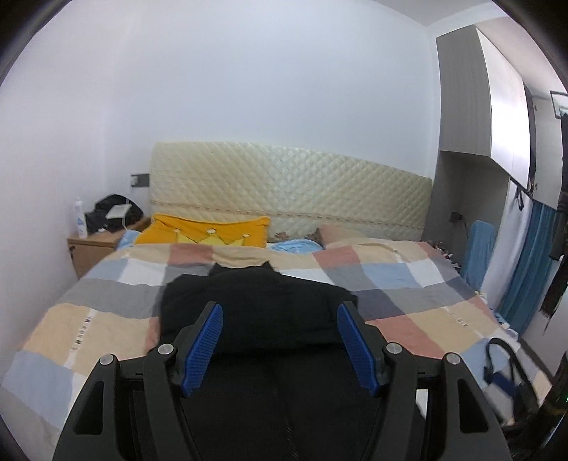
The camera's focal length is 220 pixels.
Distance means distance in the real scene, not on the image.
spatial distance the point at (162, 125) to the point at (292, 243) = 103.7 centimeters
the point at (292, 243) distance to camera = 109.0 centimeters
distance from camera to the point at (202, 295) = 42.8 centimeters
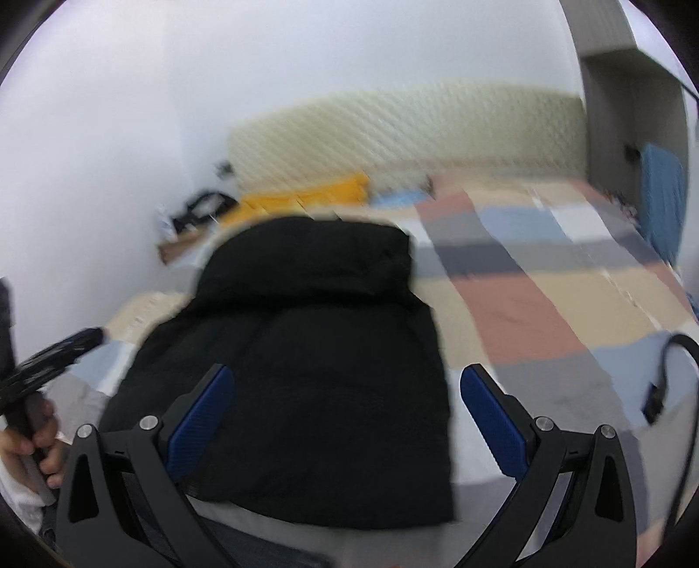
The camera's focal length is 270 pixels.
spatial distance the point at (247, 68) to the point at (495, 495) = 170.0 centimeters
the point at (230, 188) distance to camera = 142.4 centimeters
distance from camera to the point at (446, 502) = 16.1 centimeters
